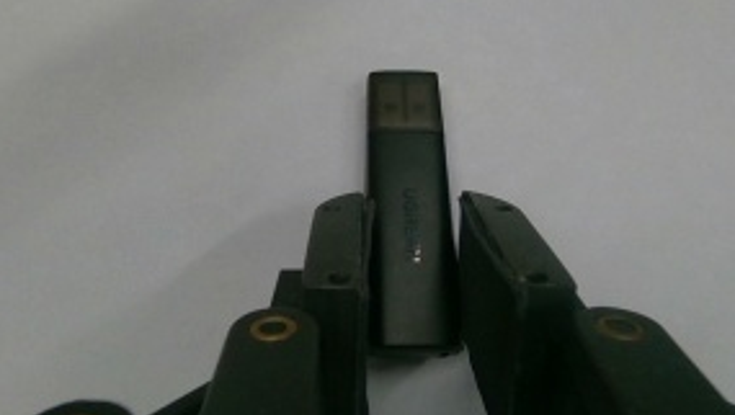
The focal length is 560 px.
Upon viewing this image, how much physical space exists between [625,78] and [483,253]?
8.0 cm

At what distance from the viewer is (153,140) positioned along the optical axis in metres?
0.122

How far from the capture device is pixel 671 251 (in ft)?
0.393

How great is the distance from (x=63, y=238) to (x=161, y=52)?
0.048 m

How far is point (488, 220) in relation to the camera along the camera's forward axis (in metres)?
0.087

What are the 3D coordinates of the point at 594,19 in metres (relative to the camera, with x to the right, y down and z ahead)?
(0.057, -0.048, 0.143)

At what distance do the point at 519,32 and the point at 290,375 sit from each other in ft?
0.361

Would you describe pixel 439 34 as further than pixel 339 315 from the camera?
Yes

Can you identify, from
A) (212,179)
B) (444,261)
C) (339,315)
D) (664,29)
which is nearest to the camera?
(339,315)

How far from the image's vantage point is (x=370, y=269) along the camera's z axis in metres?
0.093

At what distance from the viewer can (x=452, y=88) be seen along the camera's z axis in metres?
0.132

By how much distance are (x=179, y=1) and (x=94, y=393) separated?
0.092 metres

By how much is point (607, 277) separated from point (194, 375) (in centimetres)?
8.5

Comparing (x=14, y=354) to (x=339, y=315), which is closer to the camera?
(x=339, y=315)

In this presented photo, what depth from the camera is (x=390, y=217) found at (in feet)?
0.314

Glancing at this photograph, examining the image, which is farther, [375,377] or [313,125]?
[313,125]

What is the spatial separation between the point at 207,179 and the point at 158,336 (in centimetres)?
3.4

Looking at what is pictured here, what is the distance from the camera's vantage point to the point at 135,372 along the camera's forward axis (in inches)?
4.06

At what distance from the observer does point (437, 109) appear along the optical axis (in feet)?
0.363

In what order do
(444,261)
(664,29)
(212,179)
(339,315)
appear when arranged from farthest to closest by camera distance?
1. (664,29)
2. (212,179)
3. (444,261)
4. (339,315)

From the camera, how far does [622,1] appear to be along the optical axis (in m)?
0.145

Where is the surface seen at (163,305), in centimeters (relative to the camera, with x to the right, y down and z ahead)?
(-4.0, 1.9, 10.8)

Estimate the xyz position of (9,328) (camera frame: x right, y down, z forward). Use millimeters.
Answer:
(-68, 23, 105)
